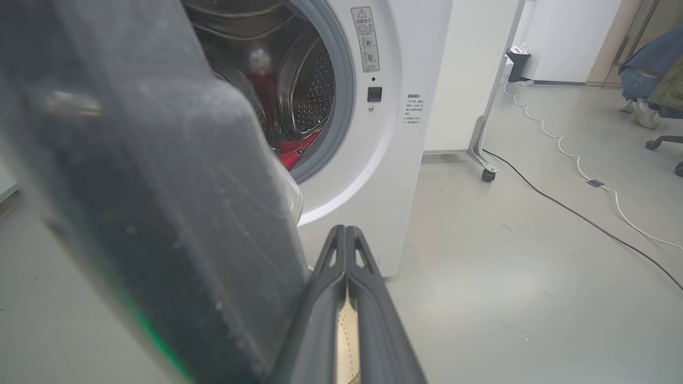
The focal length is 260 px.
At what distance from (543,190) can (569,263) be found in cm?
42.3

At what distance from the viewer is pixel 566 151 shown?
138.5cm

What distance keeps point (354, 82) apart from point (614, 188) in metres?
1.374

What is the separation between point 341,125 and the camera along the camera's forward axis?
0.400 m

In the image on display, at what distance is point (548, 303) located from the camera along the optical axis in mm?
625

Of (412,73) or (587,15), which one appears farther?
(587,15)

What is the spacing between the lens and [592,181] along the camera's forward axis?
3.717 feet

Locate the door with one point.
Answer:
[160,213]

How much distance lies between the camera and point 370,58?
35.5 cm

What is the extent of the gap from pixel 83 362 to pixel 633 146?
2582 millimetres

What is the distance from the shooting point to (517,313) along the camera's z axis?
0.600 metres

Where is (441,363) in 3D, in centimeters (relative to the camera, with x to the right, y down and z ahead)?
(19.5, 31.1, 50.8)

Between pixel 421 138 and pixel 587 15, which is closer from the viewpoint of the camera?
pixel 421 138

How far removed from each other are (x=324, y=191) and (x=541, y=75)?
128.49 inches

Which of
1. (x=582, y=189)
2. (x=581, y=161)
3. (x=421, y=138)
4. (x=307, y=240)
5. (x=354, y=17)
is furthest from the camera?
(x=581, y=161)

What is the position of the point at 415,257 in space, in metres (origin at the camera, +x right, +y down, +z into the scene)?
(0.207, 0.146, 0.735)

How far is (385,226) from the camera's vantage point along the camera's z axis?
1.728 ft

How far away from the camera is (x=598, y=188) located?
1.086 meters
